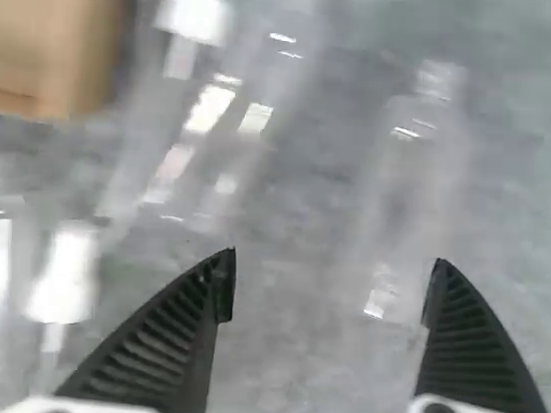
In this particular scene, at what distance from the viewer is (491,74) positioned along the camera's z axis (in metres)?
0.209

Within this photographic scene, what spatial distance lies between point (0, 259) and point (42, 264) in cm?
1.8

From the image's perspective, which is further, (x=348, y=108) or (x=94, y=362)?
(x=348, y=108)

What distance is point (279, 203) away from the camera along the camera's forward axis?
21.4 centimetres

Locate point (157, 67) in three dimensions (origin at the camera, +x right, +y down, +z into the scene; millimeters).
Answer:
(-51, -60, 195)

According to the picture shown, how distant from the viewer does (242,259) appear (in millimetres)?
219

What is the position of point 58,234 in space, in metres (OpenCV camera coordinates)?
(-0.097, 0.012, 0.206)

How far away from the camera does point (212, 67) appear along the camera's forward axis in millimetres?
197

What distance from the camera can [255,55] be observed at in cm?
19.7

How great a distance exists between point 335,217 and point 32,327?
150 millimetres

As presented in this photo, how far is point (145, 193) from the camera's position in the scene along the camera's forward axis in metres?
0.206

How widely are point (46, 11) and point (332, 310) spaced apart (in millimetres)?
184

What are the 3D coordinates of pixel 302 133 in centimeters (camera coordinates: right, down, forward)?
(1.2, -3.4, 20.7)

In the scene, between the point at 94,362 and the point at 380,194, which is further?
the point at 380,194

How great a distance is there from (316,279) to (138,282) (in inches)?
3.36

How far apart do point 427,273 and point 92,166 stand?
168 millimetres

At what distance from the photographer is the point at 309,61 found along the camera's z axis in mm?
200

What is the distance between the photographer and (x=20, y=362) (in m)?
0.218

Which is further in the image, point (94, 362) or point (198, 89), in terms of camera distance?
point (198, 89)

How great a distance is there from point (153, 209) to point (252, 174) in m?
0.048

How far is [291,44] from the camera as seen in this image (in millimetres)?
198
